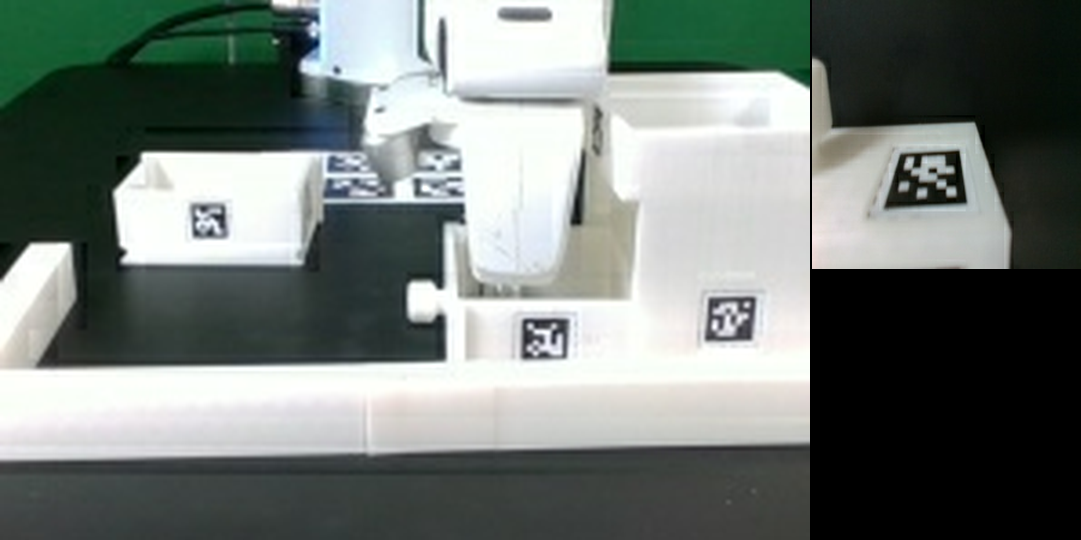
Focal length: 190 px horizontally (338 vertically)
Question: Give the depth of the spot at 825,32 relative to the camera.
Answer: 76 mm

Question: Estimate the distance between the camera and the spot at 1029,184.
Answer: 91 mm

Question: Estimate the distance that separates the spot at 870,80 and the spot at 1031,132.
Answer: 72 mm

